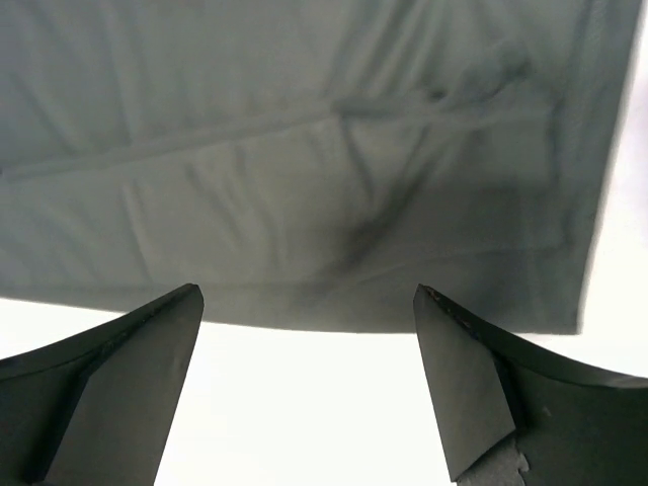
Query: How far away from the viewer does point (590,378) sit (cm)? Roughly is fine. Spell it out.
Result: Seven centimetres.
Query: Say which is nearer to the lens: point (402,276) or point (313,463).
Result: Point (402,276).
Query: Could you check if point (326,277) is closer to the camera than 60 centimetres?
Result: Yes.
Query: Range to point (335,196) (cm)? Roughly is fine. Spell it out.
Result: Twenty-two centimetres.
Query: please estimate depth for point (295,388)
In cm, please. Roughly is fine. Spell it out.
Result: Twenty-nine centimetres.
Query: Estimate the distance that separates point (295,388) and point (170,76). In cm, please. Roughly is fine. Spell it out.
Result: Twenty-two centimetres.
